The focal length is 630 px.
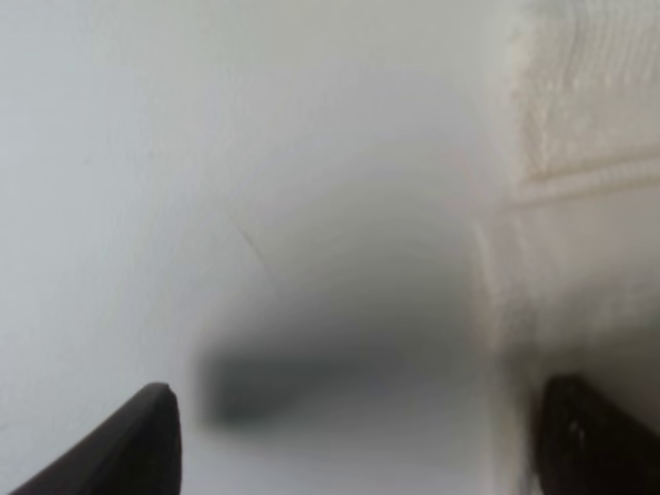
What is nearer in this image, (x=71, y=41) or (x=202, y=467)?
(x=71, y=41)

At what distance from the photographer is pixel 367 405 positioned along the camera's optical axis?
0.411 feet

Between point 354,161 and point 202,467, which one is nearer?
point 354,161

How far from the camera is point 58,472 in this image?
80 millimetres

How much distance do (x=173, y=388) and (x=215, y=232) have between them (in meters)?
0.036

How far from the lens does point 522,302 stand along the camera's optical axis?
114 millimetres

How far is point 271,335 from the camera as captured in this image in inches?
4.81

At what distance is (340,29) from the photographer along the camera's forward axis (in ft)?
0.332

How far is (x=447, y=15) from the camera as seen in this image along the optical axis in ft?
0.325

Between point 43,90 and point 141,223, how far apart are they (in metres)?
0.028

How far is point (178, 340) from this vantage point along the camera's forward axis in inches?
4.90

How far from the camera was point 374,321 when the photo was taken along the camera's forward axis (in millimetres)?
119

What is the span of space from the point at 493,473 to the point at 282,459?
43 mm

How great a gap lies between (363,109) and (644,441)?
6.5 centimetres

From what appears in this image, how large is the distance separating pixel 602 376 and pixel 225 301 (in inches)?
2.84

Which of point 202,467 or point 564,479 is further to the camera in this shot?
point 202,467

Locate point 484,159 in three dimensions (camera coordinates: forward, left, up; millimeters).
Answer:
(106, -26, 15)

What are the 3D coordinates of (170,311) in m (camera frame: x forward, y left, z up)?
(0.122, 0.031, -0.013)

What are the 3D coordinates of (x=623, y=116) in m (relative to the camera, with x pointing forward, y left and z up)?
(0.101, -0.047, 0.021)

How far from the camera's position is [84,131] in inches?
4.39
